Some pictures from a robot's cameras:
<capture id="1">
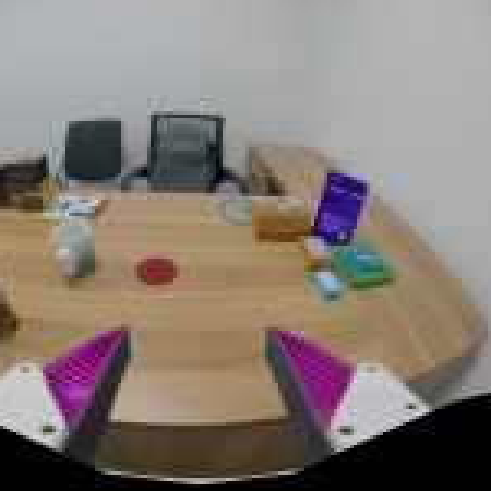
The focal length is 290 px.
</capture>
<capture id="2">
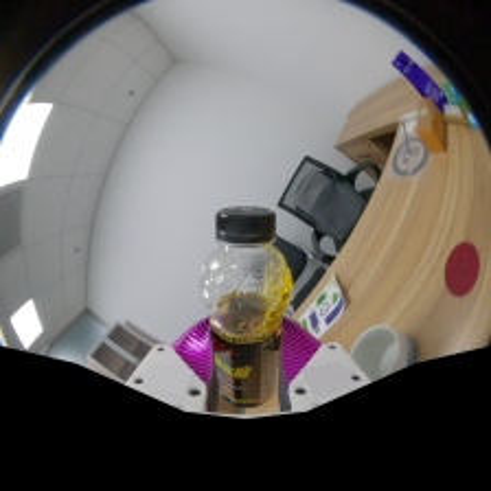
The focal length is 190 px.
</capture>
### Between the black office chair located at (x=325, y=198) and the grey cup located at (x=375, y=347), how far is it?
Around 95.9 cm.

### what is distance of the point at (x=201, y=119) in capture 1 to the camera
I'd say 152.0 cm.

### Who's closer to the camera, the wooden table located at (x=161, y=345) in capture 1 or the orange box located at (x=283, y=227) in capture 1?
The wooden table, I think.

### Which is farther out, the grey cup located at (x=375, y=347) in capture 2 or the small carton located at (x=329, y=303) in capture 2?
The small carton is deeper.

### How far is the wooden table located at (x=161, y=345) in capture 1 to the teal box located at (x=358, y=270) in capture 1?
They're about 47.7 cm apart.

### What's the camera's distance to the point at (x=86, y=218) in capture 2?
The camera is 159.3 cm from the point at (x=86, y=218) in capture 2.

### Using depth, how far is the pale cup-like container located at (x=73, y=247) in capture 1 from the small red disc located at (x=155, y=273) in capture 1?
Roughly 18.4 cm.

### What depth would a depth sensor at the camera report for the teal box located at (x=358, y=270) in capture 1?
About 66.1 cm.

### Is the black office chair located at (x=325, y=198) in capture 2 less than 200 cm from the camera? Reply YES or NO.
YES

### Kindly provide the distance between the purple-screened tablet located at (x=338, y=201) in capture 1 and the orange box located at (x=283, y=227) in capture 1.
Best guess: 17.4 cm.

